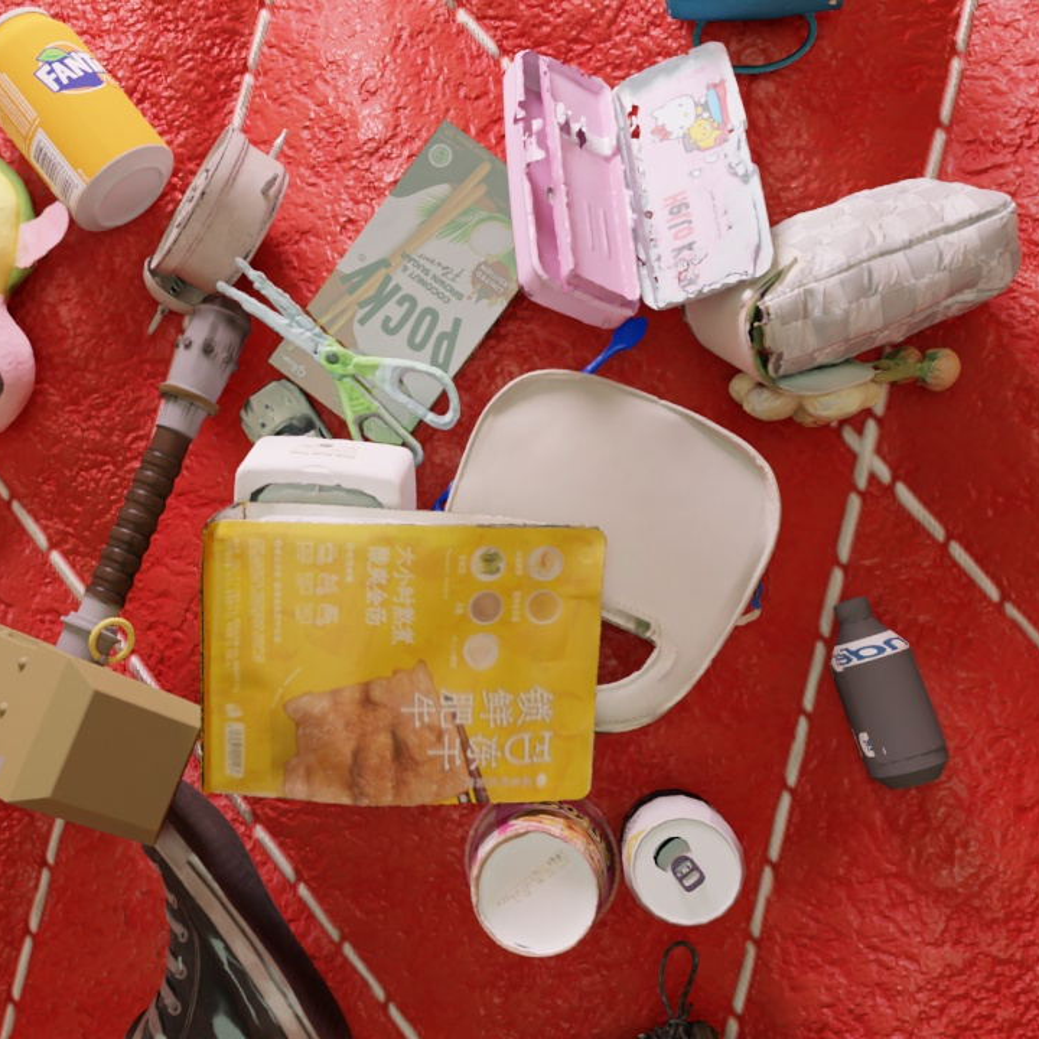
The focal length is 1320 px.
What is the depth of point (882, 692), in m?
0.752
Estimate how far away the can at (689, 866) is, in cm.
75.1
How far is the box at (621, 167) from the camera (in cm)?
79.0
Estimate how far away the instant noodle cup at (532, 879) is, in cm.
77.5
